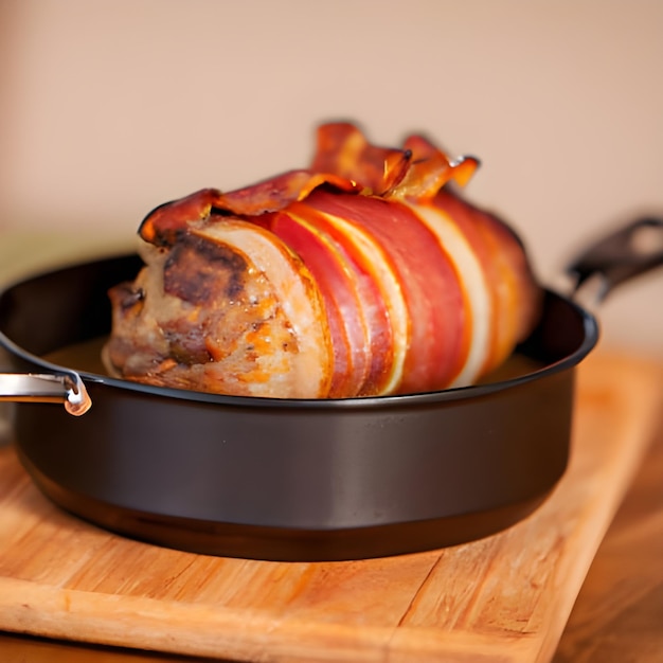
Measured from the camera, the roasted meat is 690 mm away.
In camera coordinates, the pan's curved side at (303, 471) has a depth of 659 mm.
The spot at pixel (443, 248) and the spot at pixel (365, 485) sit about 128 mm from each other.
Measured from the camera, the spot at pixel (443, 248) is 734 mm away.
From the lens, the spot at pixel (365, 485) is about 665 mm away.
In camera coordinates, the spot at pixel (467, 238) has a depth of 751 mm.
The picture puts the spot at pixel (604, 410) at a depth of 900 mm.
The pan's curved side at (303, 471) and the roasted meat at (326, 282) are 85 mm apart.
